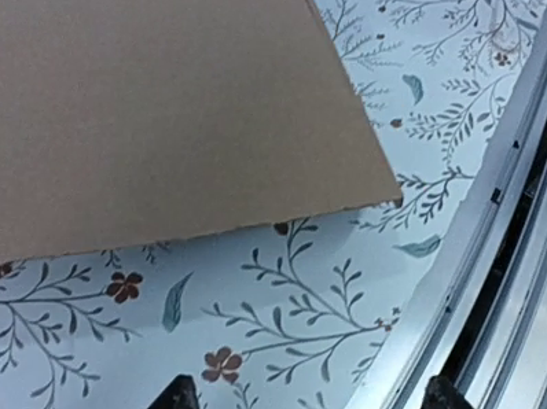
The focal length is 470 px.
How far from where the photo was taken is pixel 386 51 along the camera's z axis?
32.0 centimetres

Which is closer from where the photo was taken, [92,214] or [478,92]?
[92,214]

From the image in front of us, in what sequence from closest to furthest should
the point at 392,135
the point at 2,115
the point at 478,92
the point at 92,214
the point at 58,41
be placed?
the point at 92,214 → the point at 2,115 → the point at 58,41 → the point at 392,135 → the point at 478,92

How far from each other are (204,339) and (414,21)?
284 mm

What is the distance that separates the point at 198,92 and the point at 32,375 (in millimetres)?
160

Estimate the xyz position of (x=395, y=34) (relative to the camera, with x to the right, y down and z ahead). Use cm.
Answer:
(9.2, -12.8, 33.0)

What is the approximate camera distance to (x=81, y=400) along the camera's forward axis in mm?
198

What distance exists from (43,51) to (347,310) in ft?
0.676

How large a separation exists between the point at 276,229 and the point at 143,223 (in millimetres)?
93

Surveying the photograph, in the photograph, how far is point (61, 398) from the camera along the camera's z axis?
19.7 cm

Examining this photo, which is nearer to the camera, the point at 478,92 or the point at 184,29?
the point at 184,29

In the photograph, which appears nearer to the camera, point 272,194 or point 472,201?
point 272,194

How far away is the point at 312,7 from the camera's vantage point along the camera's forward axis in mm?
240

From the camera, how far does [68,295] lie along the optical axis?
0.223 metres

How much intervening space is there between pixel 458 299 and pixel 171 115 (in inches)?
7.09

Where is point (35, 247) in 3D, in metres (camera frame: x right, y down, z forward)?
(-0.089, 0.018, 0.160)

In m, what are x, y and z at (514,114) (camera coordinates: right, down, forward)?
(0.173, -0.062, 0.301)

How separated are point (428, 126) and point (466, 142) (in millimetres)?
27

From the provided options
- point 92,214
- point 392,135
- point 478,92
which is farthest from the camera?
point 478,92

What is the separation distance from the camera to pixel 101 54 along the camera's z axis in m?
0.217

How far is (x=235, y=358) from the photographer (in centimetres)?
21.2

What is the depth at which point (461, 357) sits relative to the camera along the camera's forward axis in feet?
0.750

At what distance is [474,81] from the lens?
12.19 inches
